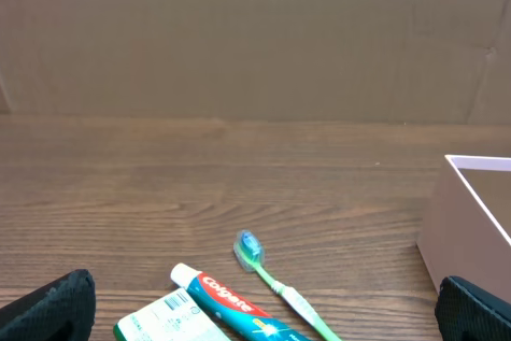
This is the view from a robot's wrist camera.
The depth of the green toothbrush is 31.8 centimeters.
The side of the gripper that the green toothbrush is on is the left.
